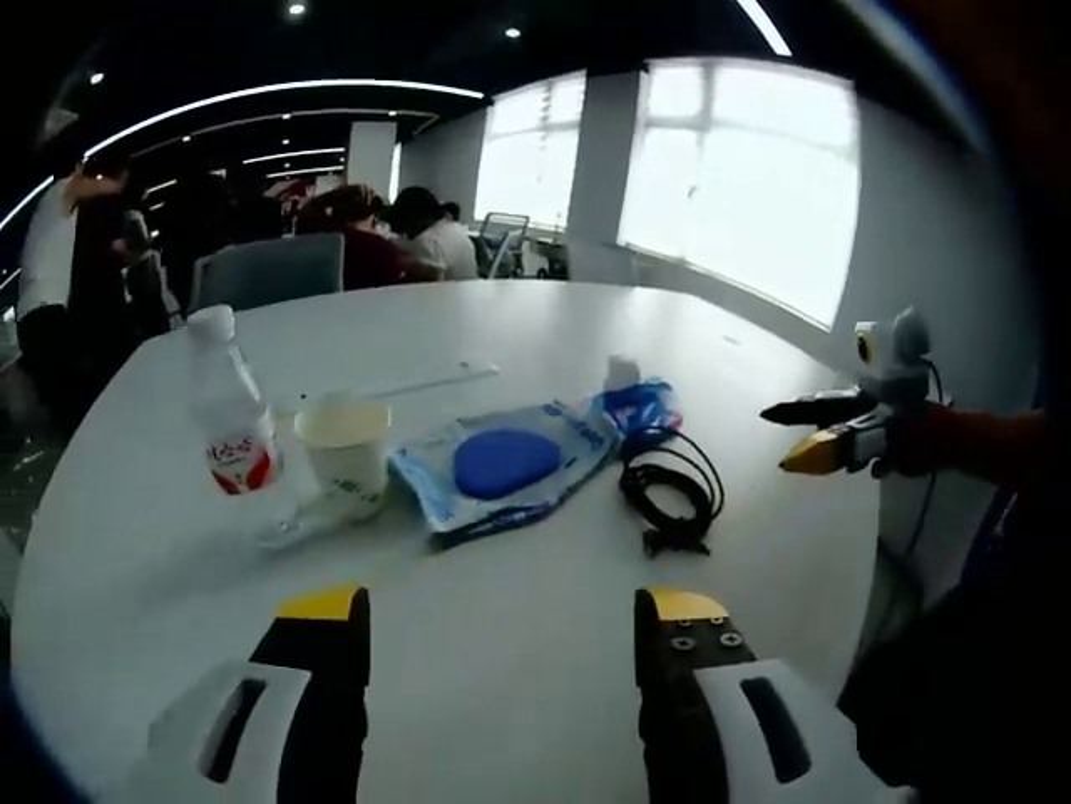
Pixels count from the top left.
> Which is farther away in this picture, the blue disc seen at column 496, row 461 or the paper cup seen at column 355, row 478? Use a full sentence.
Out of the blue disc seen at column 496, row 461 and the paper cup seen at column 355, row 478, the one further from the camera is the blue disc.
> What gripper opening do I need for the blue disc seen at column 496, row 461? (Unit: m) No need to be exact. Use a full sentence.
The breadth of the blue disc seen at column 496, row 461 is about 0.10 m.
